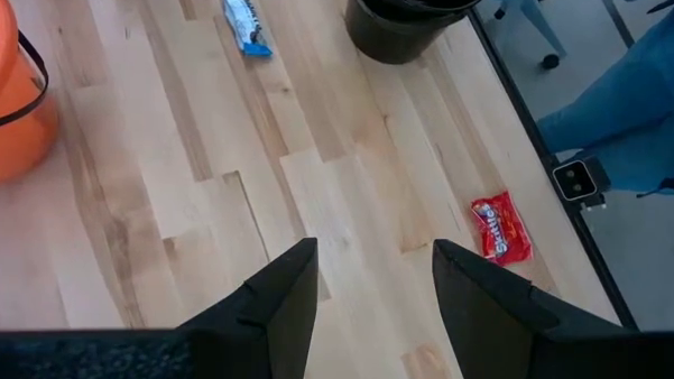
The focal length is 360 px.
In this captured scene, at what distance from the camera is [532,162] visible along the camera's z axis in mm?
457

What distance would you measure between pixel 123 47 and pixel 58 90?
75mm

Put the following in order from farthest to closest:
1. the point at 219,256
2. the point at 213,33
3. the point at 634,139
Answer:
the point at 634,139, the point at 213,33, the point at 219,256

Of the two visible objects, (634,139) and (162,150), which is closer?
(162,150)

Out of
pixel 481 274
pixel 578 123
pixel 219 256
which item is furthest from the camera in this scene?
pixel 578 123

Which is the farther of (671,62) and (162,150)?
(671,62)

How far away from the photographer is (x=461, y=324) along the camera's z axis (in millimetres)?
85

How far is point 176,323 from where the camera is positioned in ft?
1.071

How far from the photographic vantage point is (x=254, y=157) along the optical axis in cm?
38.1

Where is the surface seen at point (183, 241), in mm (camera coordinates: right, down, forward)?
(-145, 49, 345)

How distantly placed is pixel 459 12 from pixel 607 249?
5.007 ft

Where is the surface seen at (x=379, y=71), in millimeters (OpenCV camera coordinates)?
(52, -144, 443)

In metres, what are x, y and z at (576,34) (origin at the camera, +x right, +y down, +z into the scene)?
(1.159, -0.750, 1.714)

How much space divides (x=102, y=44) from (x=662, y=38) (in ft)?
3.129

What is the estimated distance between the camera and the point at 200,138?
14.73 inches

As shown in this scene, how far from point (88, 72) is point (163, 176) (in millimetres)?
133

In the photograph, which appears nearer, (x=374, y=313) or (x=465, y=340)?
(x=465, y=340)

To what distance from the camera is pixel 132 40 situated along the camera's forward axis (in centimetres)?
38.5

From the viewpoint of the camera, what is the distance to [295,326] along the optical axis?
0.076 meters

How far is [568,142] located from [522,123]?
26.75 inches

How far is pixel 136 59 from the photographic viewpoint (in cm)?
38.1

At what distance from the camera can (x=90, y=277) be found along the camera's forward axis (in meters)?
0.321

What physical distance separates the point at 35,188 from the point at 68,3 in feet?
0.653
